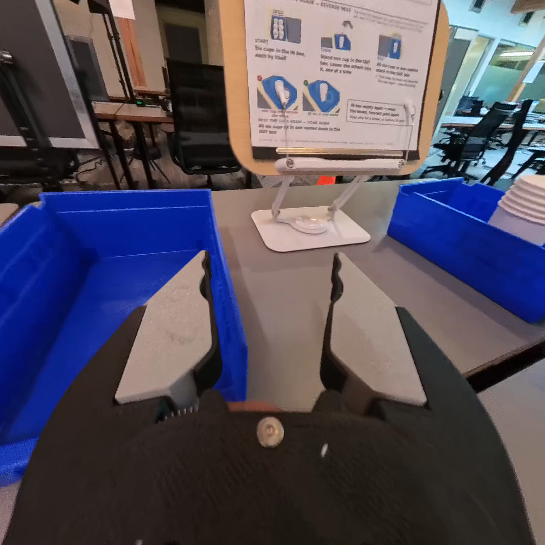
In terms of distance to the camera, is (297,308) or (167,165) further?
(167,165)

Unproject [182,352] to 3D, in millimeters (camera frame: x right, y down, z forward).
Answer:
(-28, 25, 71)

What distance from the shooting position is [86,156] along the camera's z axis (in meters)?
3.05

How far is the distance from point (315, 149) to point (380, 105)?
124 millimetres

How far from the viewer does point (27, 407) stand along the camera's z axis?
7.92 inches

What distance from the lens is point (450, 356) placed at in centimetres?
27.6

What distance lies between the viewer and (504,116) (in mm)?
2832

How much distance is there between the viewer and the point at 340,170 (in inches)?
13.59

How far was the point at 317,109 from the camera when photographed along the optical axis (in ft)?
1.05

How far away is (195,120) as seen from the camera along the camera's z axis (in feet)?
5.23

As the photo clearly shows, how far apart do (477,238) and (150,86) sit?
568.2cm

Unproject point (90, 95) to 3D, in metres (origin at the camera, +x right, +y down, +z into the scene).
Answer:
(-1.179, -1.146, 1.483)

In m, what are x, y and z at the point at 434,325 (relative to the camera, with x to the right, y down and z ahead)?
(0.220, 0.072, 0.310)

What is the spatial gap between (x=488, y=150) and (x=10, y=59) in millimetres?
7104

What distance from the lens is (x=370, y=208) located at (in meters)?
0.60

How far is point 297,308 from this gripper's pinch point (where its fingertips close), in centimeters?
17.7

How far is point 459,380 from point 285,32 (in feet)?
1.30

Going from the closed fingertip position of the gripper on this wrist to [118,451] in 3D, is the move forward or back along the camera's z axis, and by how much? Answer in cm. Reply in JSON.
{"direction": "back", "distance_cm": 10.3}

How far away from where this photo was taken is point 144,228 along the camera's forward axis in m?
0.35

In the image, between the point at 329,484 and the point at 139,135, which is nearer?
the point at 329,484

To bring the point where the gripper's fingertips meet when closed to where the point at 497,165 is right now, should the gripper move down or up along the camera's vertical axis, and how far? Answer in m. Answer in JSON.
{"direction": "up", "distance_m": 0.856}

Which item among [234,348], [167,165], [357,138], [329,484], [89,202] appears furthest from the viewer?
[167,165]

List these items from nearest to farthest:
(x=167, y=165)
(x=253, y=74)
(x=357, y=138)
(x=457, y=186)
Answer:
(x=253, y=74) → (x=357, y=138) → (x=457, y=186) → (x=167, y=165)

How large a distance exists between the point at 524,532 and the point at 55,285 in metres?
0.39

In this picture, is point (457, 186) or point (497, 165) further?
point (497, 165)

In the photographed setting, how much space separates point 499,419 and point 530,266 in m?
0.21

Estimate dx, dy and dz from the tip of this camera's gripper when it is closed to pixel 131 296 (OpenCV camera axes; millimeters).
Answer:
(-188, 47, 153)
